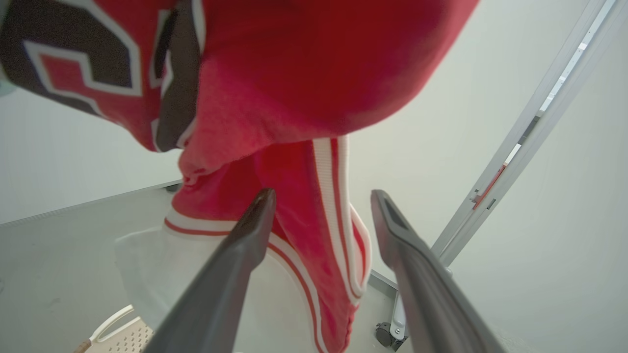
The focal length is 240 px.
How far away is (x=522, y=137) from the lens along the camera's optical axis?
62.5 cm

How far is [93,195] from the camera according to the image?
27.11 inches

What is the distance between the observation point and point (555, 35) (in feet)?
1.80

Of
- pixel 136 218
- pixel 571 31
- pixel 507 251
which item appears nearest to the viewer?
pixel 571 31

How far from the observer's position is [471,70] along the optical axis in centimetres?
63.6

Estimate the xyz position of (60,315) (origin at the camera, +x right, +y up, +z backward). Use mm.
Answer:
(-555, -308, -491)

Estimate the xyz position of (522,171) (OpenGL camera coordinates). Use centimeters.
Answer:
(56.5, 1.1, -63.3)

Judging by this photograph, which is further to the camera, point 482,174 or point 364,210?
point 364,210

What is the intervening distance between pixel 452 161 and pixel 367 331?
57.4 cm

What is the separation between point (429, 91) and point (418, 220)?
39.7 cm

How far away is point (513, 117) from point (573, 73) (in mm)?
157

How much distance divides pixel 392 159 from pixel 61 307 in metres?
0.93

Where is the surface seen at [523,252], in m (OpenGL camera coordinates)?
(0.597, -0.220, -0.664)

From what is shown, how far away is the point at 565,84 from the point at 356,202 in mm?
636

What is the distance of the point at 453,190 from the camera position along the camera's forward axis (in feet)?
2.35

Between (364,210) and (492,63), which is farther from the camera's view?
(364,210)

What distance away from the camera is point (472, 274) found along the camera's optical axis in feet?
2.40

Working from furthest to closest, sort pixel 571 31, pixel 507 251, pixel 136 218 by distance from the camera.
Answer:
pixel 136 218, pixel 507 251, pixel 571 31

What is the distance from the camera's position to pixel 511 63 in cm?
59.8

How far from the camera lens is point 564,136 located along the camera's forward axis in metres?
0.58

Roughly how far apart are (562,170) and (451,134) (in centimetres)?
28.2

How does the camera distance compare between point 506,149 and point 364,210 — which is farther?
point 364,210

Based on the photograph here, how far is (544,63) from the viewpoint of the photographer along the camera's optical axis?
570 mm
